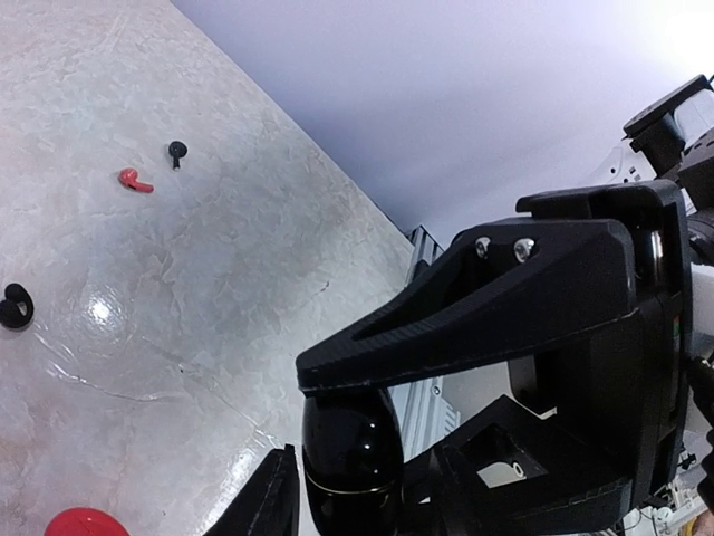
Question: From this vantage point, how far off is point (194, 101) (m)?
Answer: 0.412 m

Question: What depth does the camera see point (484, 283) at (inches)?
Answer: 4.4 in

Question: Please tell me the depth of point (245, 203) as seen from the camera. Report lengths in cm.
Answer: 38.2 cm

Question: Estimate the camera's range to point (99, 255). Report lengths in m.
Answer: 0.231 m

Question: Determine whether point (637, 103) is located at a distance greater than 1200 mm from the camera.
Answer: nope

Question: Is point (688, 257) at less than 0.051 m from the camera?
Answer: nope

